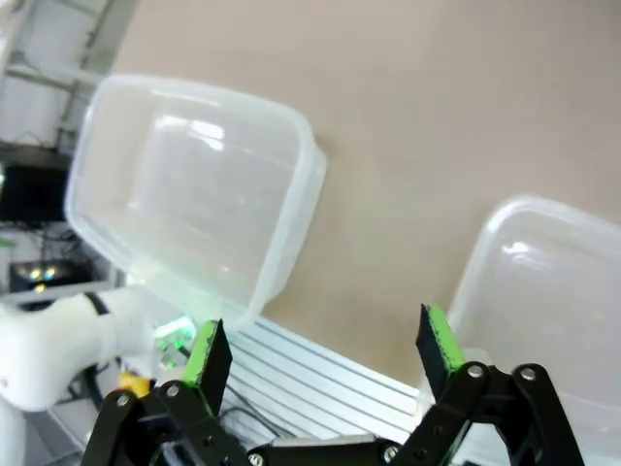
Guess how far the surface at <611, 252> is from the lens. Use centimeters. 24.8
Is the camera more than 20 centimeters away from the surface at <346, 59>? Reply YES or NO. YES.
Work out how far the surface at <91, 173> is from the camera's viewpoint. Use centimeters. 40.3
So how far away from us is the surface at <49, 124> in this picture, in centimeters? 170.7
